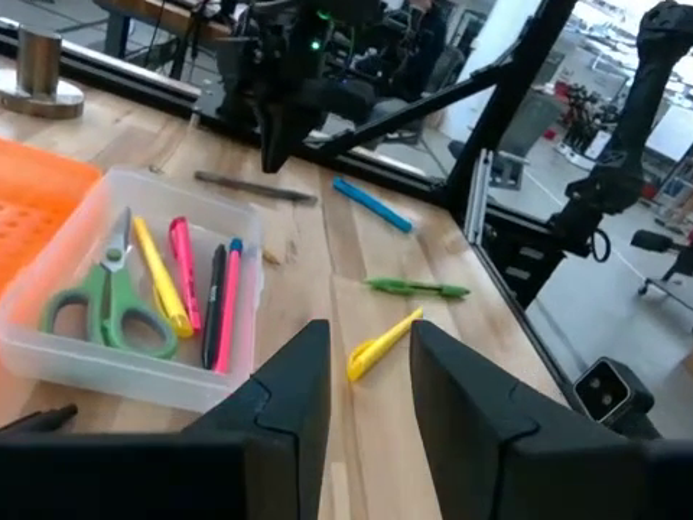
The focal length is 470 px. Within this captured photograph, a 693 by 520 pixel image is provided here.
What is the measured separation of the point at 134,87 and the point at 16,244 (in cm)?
41.2

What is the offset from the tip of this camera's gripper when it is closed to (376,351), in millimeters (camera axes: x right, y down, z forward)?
(16, 51, 255)

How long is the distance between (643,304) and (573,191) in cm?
350.8

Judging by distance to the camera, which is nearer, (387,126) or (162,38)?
(387,126)

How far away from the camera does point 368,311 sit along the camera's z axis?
0.428 m

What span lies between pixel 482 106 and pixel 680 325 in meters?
3.799

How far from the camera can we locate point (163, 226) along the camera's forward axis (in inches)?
15.72

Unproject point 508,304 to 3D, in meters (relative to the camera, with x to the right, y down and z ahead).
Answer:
(0.193, 0.052, 0.559)

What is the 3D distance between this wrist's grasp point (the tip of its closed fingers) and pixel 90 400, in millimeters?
205

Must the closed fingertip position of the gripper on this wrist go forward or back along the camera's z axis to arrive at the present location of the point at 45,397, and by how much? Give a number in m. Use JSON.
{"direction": "forward", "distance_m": 0.127}

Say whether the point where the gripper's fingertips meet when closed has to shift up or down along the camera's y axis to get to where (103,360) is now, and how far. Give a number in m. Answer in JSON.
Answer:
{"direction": "down", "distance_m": 0.030}

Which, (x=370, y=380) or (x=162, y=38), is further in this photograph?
(x=162, y=38)

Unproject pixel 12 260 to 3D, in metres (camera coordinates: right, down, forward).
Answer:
(-0.222, 0.000, 0.302)

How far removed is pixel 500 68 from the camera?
2.212ft

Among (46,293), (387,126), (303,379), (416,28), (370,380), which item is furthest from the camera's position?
(416,28)

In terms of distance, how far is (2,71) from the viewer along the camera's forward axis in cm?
51.0

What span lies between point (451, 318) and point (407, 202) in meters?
0.294

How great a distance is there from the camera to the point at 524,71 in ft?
2.215

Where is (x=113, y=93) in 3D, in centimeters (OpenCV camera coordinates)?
(-32.6, -23.3, 64.2)

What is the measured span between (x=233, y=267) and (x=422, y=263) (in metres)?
0.256

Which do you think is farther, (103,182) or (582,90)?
(582,90)

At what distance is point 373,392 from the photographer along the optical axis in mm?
338

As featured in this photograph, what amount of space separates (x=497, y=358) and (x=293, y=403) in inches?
16.25

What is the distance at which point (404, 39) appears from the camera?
174.6 centimetres

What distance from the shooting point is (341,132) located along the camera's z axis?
0.718 meters

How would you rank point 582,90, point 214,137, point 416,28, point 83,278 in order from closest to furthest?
point 83,278 → point 214,137 → point 416,28 → point 582,90

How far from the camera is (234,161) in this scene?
0.604 m
